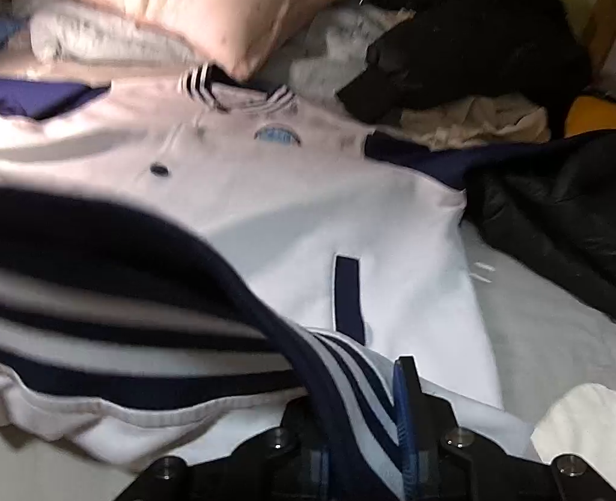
Depth estimate for the spot at pixel [332, 462], please. Reply in plain English.
=> It's about 73 millimetres away.
Which has more distance from the camera: the spot at pixel [236, 408] or the spot at pixel [523, 156]? Reply in plain English.
=> The spot at pixel [523, 156] is farther.
Find the distance between the spot at pixel [515, 45] and the camera. Reply in plain English.
=> About 549 millimetres.
Of the spot at pixel [527, 199] and the spot at pixel [463, 496], which one is farther from the camera? Reply in plain English.
=> I think the spot at pixel [527, 199].
what depth is the spot at pixel [268, 47] at
Reply in plain English.
=> Depth: 600 millimetres.
How long would a straight line from the spot at pixel [236, 408] to the spot at pixel [527, 199] be? Reply in plain English.
=> About 297 millimetres, straight-line.
